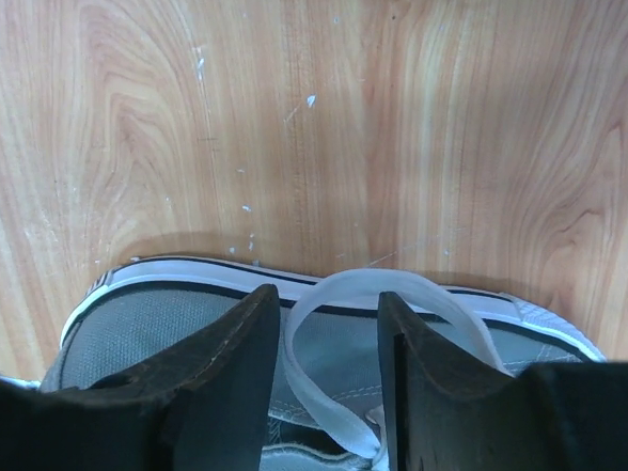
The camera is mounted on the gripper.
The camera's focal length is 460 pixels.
[request] How far does the spot at (230,382) lie from the point of view of this shot? Reply in plain English.
[reply] About 8.9 cm from the camera.
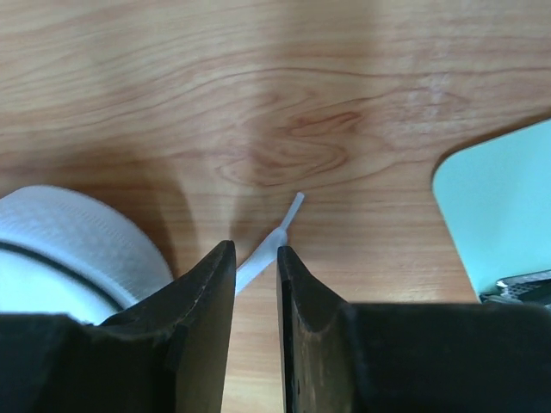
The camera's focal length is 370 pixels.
[request] How far does the spot at (535,358) lie from the point of view of this shot? Reply in plain English.
[reply] About 3.1 cm from the camera.
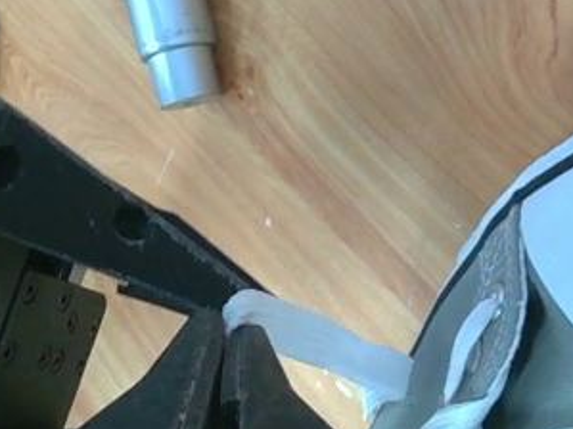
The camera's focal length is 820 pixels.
[request] How far does the spot at (338,154) lie from the point of view of this shot? Reply in plain English.
[reply] About 29.2 cm from the camera.
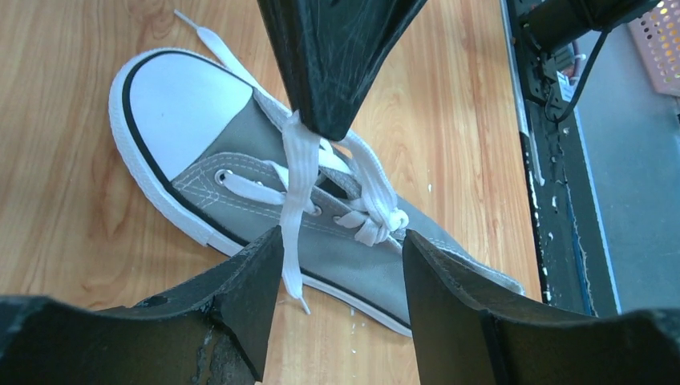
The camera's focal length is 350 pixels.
[request] How far does the spot at (31,126) lie from the point of view of this shot? Reply in plain English.
[reply] About 17.4 cm from the camera.
